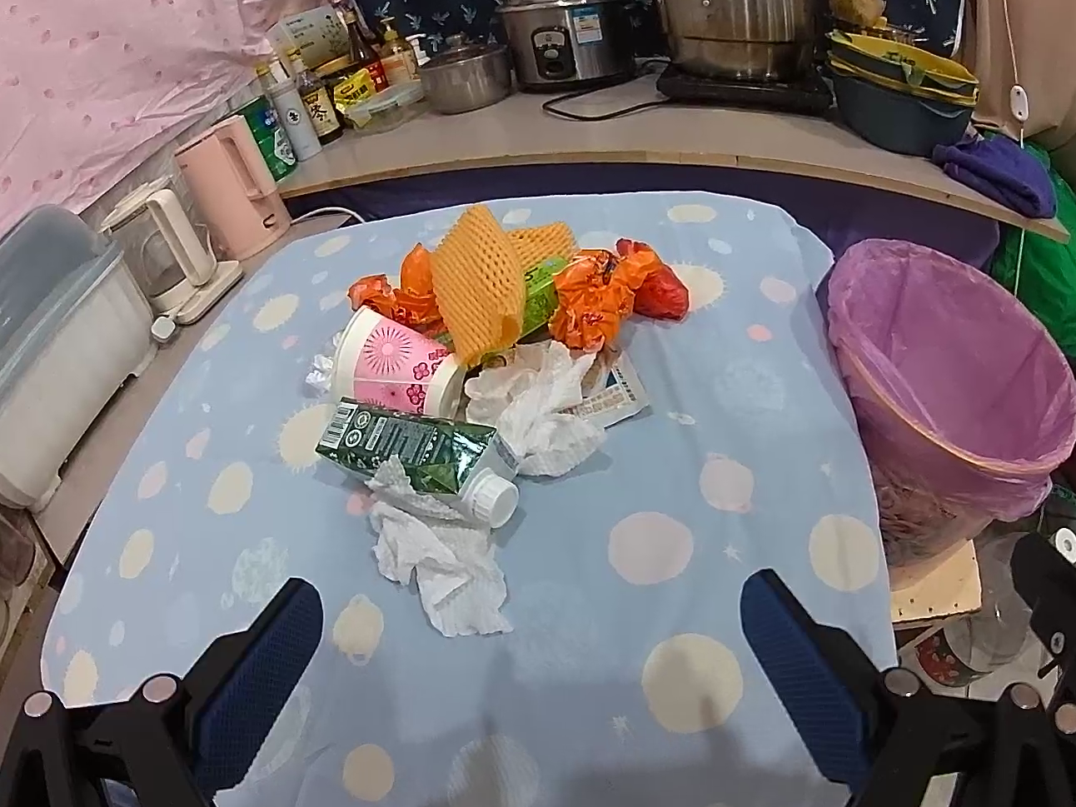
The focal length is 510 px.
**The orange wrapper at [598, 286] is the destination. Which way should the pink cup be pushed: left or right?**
right

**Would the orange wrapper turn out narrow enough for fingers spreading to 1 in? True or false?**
false

